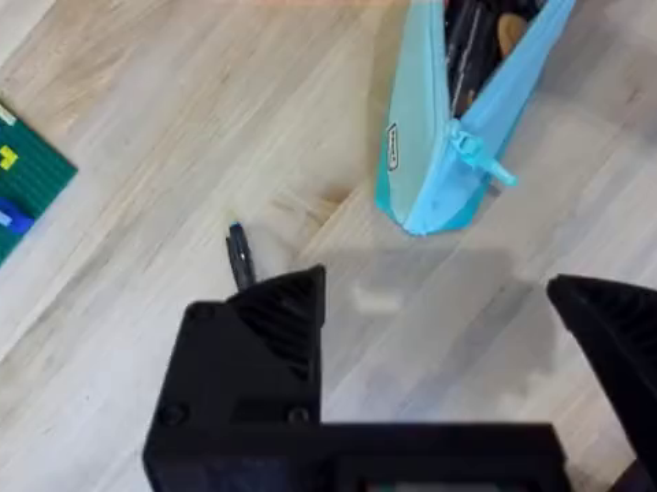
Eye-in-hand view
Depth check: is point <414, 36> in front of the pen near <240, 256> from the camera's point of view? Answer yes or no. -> Yes
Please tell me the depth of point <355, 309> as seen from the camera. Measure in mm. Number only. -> 395
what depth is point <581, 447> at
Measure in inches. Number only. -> 14.4
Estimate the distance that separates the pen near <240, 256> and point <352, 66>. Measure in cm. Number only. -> 18.3
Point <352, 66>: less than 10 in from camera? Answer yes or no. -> No
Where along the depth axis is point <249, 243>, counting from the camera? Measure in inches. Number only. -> 16.1
